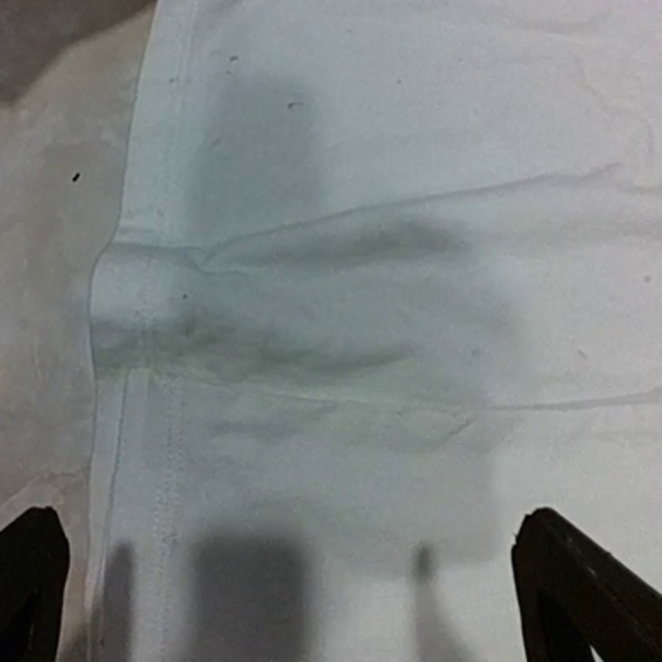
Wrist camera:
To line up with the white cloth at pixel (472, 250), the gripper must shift right.
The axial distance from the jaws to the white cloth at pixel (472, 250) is 4.7 inches.
